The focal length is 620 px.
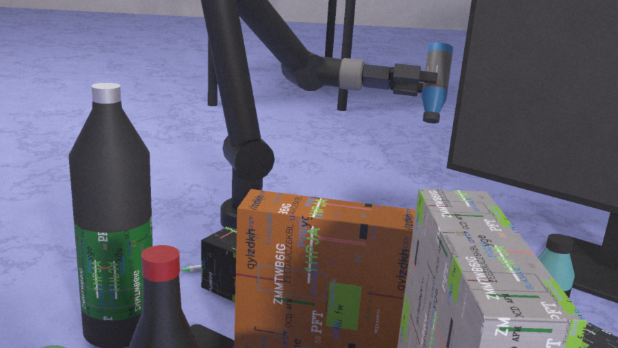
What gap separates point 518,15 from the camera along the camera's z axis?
0.969 meters

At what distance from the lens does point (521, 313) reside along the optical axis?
0.359m

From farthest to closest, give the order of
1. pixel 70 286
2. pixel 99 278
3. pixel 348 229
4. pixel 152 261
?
pixel 70 286 → pixel 99 278 → pixel 348 229 → pixel 152 261

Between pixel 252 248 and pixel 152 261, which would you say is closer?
pixel 152 261

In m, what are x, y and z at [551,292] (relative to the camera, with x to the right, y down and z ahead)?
(0.149, 0.073, 0.383)

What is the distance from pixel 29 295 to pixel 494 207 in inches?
25.36

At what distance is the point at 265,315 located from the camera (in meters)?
0.708

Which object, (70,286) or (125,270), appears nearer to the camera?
(125,270)

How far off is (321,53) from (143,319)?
2.309 m

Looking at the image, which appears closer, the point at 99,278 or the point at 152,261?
the point at 152,261

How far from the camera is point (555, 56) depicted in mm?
953

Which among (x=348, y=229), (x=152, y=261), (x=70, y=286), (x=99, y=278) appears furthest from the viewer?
(x=70, y=286)

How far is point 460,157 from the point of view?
3.571 feet

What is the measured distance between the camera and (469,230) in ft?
1.502

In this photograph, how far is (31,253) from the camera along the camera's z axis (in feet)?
3.107

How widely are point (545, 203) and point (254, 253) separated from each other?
0.794 meters

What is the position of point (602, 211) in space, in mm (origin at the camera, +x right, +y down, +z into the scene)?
(585, 75, 1241)

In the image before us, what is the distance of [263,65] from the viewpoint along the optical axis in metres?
2.400

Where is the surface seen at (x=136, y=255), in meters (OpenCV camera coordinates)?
(-0.199, 0.095, 0.720)

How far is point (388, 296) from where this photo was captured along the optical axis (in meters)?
0.672

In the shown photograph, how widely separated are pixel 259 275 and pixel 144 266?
21.5 cm

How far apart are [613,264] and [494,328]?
2.441 ft

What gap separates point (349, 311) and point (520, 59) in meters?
0.533
